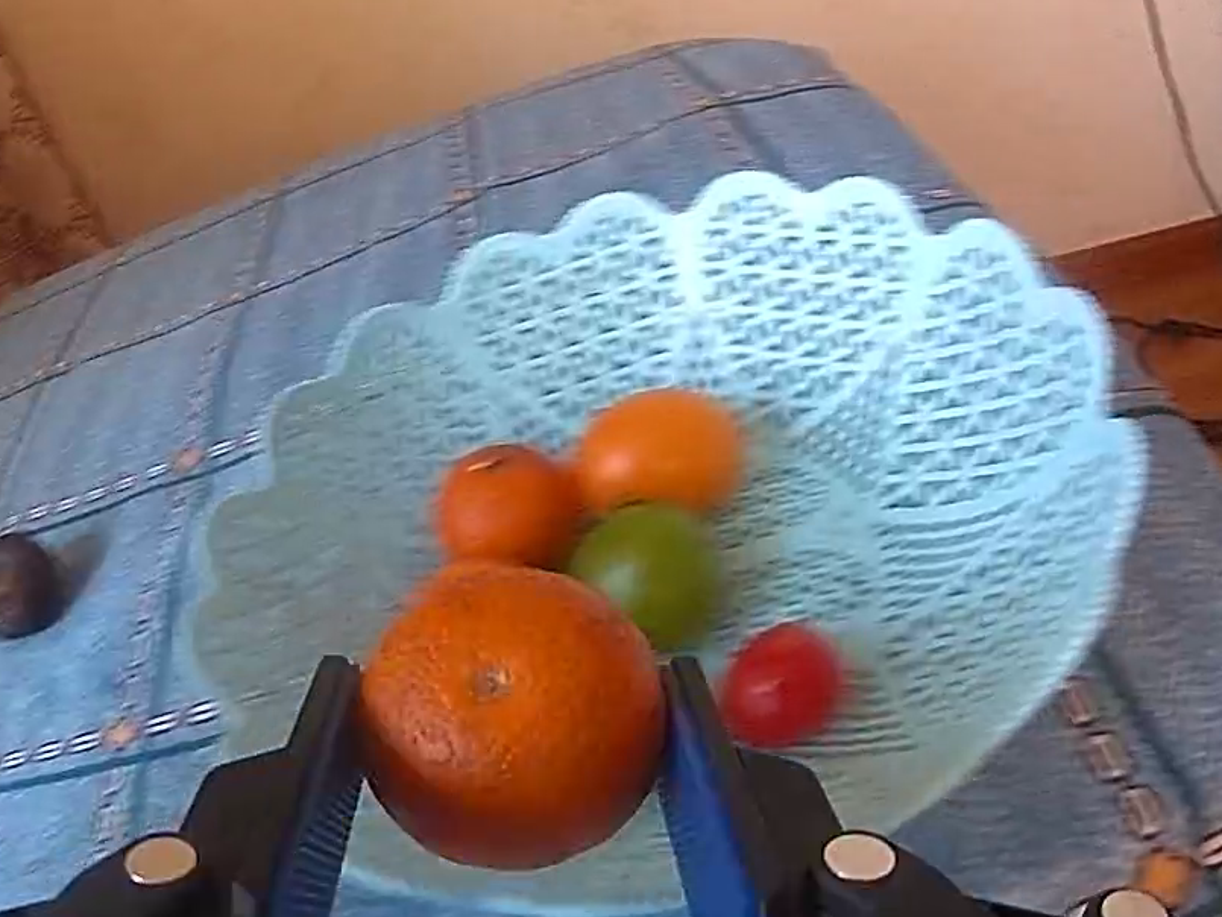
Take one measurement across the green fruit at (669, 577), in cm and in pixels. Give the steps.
Actual span ≈ 3.4 cm
Endpoints: (603, 519), (715, 617)
Apparent span = √((715 − 603)² + (617 − 519)²) = 149 px
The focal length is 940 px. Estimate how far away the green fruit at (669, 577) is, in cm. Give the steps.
Distance from the camera = focal length × actual span / apparent span = 940 × 3.4 / 149 = 21.4 cm
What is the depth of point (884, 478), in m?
0.227
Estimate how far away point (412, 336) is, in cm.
28.2
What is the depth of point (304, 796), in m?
0.089
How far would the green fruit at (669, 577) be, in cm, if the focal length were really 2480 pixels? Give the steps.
Distance from the camera = focal length × actual span / apparent span = 2480 × 3.4 / 149 = 56.6 cm
